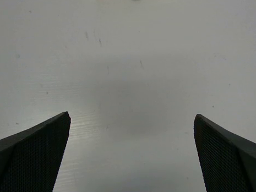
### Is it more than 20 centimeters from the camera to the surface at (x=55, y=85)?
yes

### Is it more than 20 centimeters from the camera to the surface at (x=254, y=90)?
yes

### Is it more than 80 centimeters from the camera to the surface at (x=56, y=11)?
no

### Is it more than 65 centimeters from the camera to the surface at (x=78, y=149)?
no

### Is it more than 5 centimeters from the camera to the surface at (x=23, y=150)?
yes

